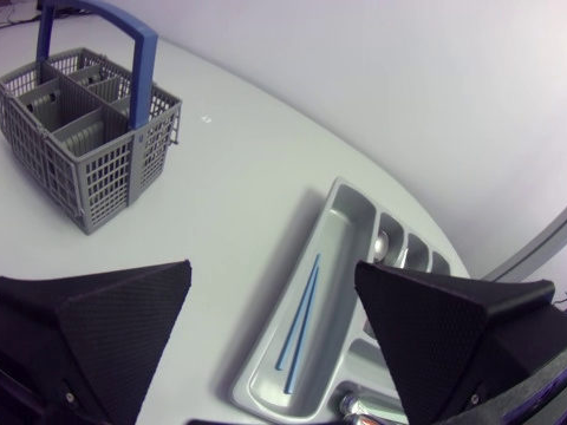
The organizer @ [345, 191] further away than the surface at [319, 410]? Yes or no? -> Yes
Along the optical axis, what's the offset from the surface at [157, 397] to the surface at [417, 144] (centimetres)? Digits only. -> 44.9
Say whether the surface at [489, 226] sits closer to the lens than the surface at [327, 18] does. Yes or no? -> No
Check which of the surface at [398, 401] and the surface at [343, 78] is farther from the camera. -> surface at [343, 78]
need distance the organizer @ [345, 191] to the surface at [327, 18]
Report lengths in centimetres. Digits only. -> 43.3
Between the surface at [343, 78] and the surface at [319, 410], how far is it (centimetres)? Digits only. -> 66.1
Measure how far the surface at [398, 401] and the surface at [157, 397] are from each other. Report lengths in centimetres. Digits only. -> 26.5
